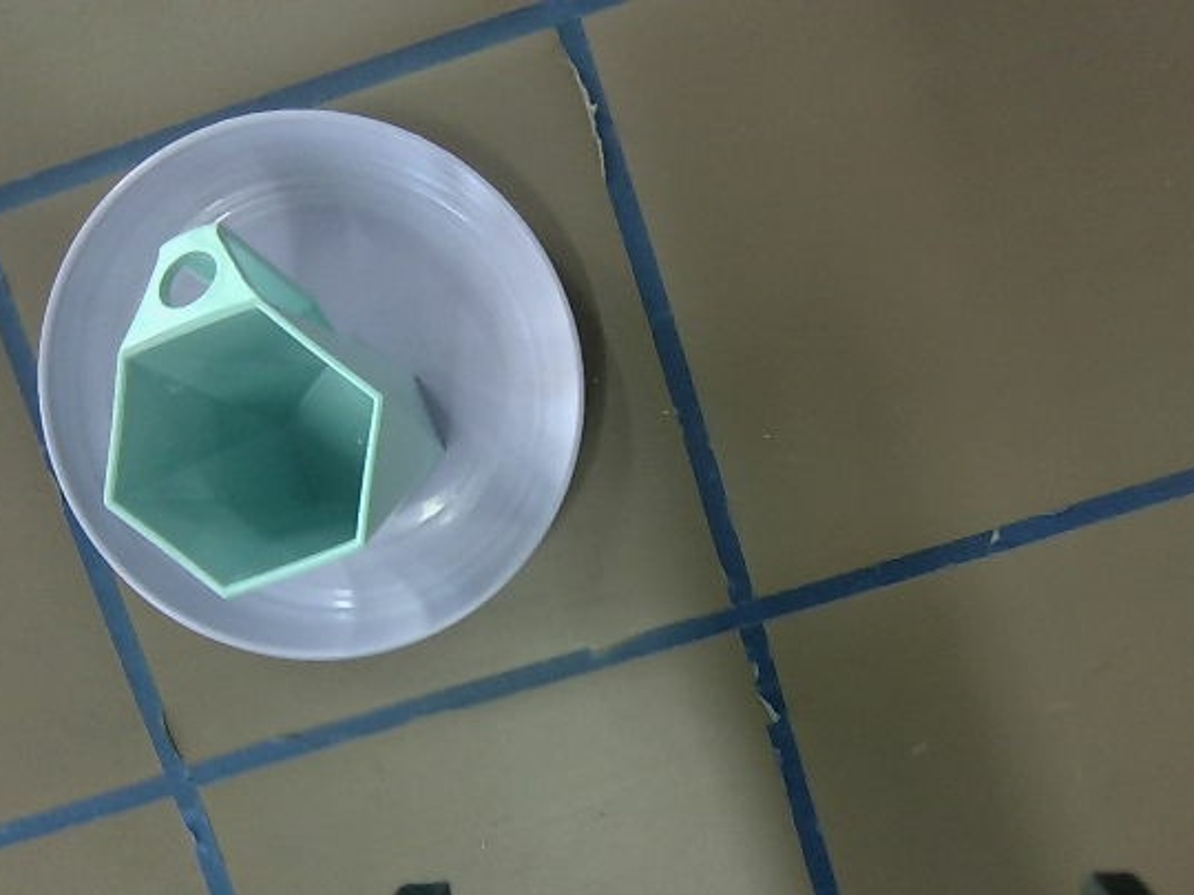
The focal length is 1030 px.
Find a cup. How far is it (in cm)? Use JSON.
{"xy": [244, 443], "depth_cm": 36.9}
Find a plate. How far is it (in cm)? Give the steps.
Position in the image: (487, 332)
Endpoints: (310, 111), (310, 659)
Size in pixels = 659 − 111 = 548 px
Physical size ≈ 20.0 cm
Distance = focal length × physical size / size in pixels = 1030 × 20.0 / 548 = 37.6 cm
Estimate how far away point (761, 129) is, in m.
0.386
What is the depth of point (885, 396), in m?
0.398
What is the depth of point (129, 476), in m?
0.309
